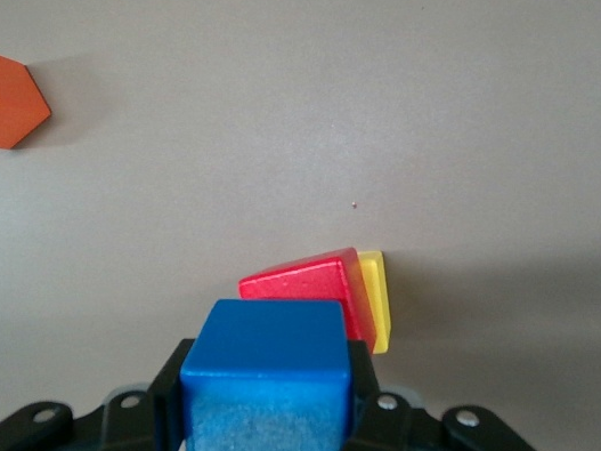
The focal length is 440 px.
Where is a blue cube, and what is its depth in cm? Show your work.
Location: (266, 385)
Edge pixels: (183, 388), (350, 388)
Apparent span = 350 - 183 = 167 px
True span ~ 4.9 cm
Distance = focal length * true span / apparent span = 440 * 4.9 / 167 = 12.9 cm
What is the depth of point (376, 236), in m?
0.279
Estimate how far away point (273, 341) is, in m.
0.147
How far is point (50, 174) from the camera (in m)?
0.338
